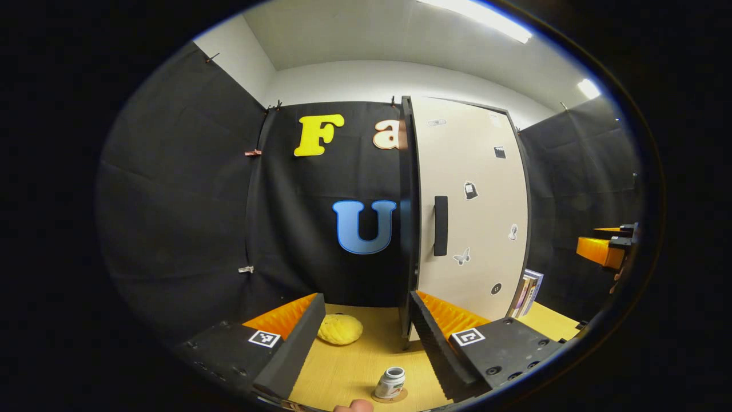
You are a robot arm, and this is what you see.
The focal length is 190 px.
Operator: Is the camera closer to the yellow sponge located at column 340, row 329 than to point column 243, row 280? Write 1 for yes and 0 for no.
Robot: 1
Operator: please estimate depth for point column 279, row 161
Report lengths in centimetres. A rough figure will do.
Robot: about 93 centimetres
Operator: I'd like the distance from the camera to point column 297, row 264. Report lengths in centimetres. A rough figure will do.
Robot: about 91 centimetres
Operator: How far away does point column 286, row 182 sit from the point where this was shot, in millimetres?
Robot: about 929 millimetres
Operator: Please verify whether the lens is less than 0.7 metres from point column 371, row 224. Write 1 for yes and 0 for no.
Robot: 0
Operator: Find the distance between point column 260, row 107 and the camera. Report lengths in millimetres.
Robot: about 872 millimetres
